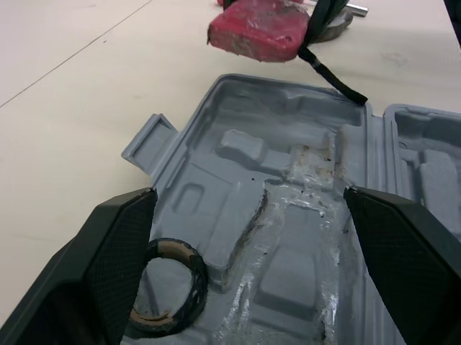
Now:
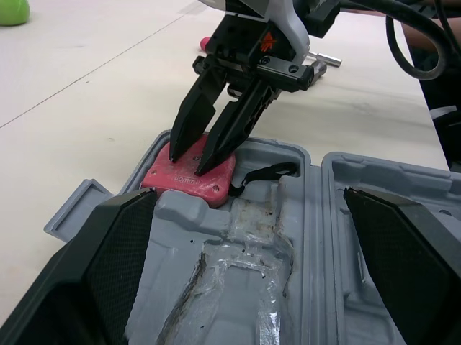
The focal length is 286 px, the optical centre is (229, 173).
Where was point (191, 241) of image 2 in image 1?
[252, 178]
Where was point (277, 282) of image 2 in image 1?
[336, 222]
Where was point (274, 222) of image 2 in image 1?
[333, 168]
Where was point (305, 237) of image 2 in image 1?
[368, 181]
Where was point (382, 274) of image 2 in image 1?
on the gripper
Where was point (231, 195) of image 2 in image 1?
moved
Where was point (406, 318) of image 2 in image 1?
on the gripper
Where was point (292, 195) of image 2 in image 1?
[353, 142]
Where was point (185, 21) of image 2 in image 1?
out of view
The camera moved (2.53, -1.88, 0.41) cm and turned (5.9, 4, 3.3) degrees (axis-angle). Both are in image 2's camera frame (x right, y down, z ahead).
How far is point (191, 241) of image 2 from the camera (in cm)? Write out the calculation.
Match in image 1: (252, 178)
Lens distortion: small
Without the rotation = (252, 178) rotated by (-5.9, -4, -3.3) degrees = (233, 207)
Disparity in x = 233 - 191 = 42 px
Pixels from centre = 233 - 229 = 4 px
Depth = (focal length · move right - pixels from centre · move ahead) / disparity = (286 · 2.53 - 4 · 0.41) / 42 = (723.58 - 1.64) / 42 = 721.94 / 42 = 17.2 cm
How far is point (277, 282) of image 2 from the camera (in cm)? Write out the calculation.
Match in image 1: (336, 222)
Lens distortion: small
Without the rotation = (336, 222) rotated by (-5.9, -4, -3.3) degrees = (319, 246)
Disparity in x = 319 - 277 = 42 px
Pixels from centre = 319 - 229 = 90 px
Depth = (focal length · move right - pixels from centre · move ahead) / disparity = (286 · 2.53 - 90 · 0.41) / 42 = (723.58 - 36.9) / 42 = 686.68 / 42 = 16.3 cm
